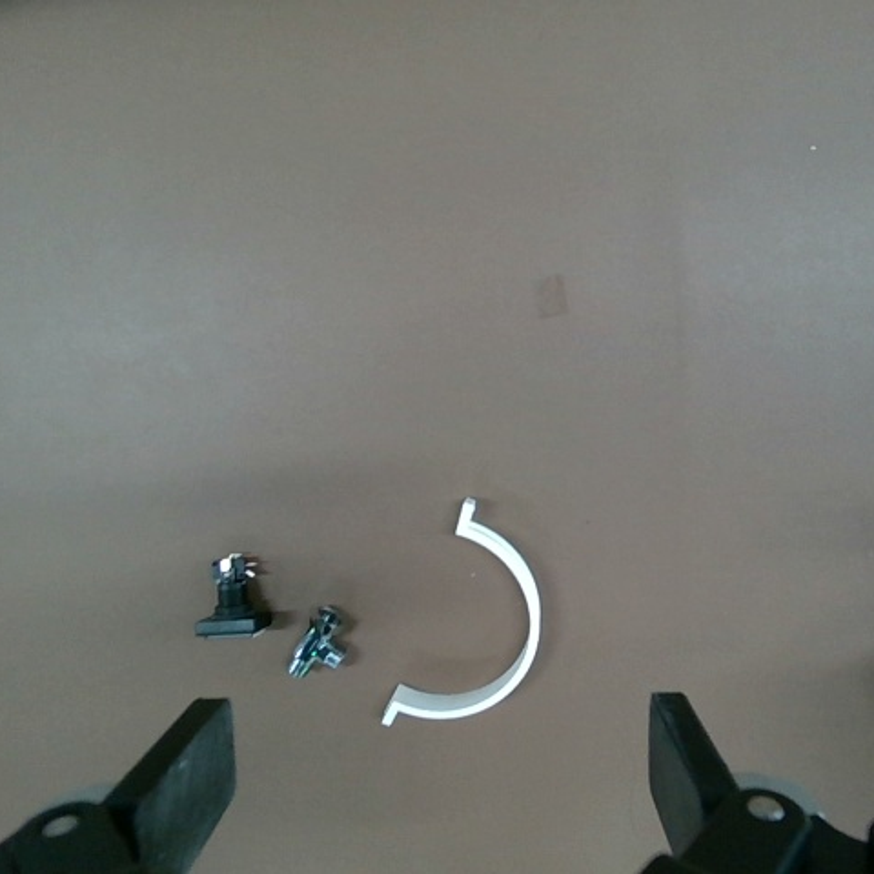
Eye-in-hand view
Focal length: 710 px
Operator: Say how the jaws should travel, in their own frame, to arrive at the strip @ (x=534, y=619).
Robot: 4.5 cm right, 11.0 cm down, 38.4 cm forward.
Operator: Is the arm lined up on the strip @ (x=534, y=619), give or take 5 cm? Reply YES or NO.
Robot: NO.
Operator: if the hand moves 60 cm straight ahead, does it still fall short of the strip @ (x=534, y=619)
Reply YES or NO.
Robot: NO.
